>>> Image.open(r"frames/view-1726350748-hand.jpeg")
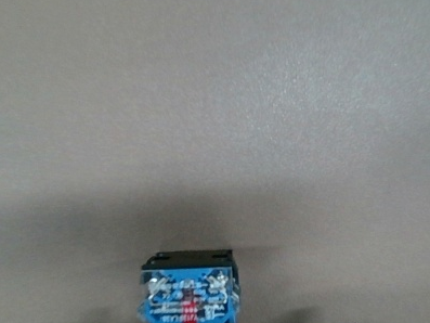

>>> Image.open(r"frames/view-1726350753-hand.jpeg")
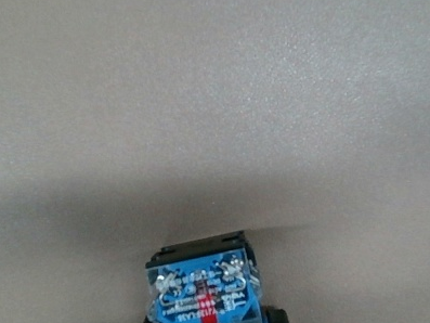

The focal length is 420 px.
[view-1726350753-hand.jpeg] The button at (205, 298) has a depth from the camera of 12.9 cm.
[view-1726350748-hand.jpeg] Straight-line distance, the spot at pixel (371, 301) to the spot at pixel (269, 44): 11.4 cm.
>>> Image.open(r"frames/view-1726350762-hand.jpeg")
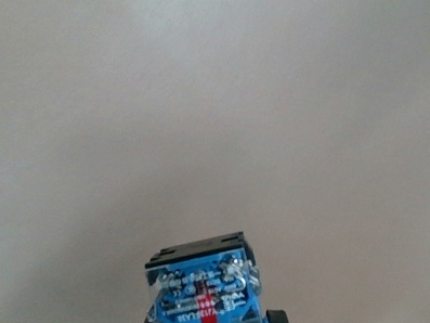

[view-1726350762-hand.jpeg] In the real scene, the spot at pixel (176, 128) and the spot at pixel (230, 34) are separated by 8.7 cm, point to point.
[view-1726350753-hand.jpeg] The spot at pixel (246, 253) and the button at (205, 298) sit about 1.9 cm from each other.
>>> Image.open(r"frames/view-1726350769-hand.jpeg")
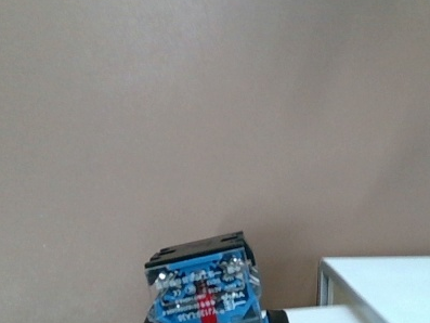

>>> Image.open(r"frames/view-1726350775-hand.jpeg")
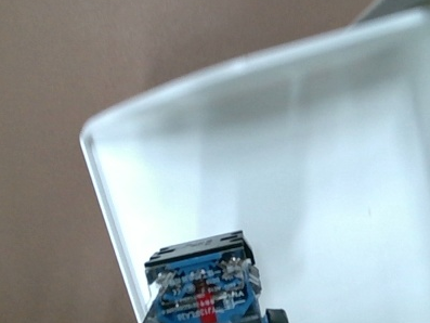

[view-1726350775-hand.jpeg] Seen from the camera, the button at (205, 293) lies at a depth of 12.8 cm.
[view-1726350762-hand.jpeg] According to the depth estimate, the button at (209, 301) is 12.7 cm from the camera.
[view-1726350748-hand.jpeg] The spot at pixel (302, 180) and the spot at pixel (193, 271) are 6.0 cm apart.
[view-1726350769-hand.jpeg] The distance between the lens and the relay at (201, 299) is 12.7 cm.
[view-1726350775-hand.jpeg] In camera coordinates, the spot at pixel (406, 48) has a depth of 21.4 cm.
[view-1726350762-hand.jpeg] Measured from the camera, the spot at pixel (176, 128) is 34.9 cm away.
